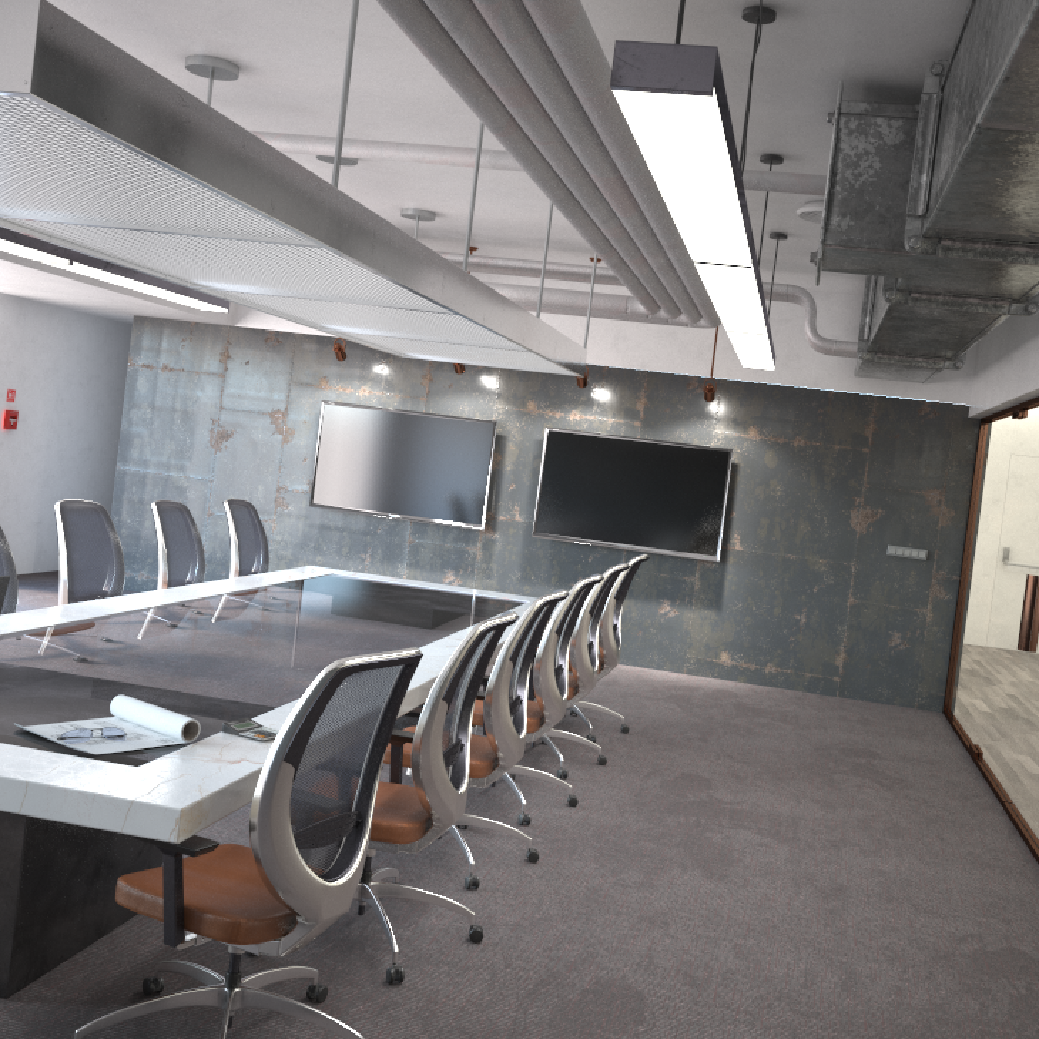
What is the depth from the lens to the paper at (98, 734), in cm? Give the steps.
Edge pixels: (38, 736), (194, 718)
Actual size across the line of sight ≈ 45.6 cm
Apparent size = √((194 - 38)² + (736 - 718)²) = 157 px
Focal length ≈ 1260 px
Distance from the camera = focal length × actual size / apparent size = 1260 × 45.6 / 157 = 366.0 cm
